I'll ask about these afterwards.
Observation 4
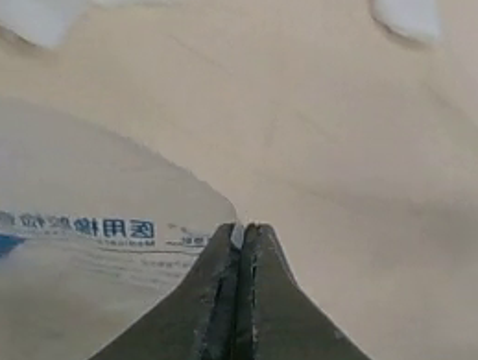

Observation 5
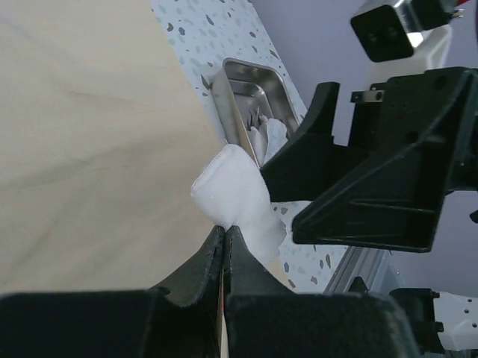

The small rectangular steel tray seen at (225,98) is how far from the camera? 45 centimetres
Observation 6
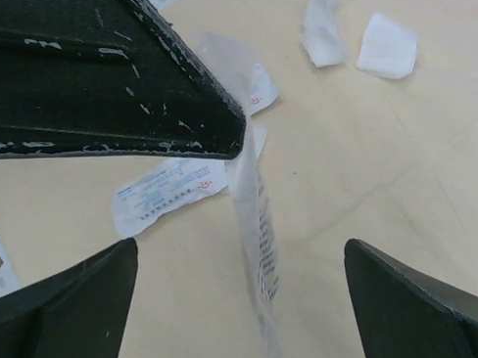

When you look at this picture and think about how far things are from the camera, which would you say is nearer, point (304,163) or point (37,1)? point (37,1)
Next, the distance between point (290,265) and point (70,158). 24 centimetres
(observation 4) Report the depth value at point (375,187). 41 centimetres
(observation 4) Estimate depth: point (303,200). 38 centimetres
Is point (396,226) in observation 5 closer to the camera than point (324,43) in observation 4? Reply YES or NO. YES
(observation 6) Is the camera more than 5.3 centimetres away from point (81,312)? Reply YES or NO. YES
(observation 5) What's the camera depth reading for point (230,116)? 45 centimetres
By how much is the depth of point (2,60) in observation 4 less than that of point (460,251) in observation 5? 35 centimetres
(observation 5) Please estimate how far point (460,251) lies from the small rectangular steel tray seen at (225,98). 62 centimetres
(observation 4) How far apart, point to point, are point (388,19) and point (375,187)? 10 centimetres
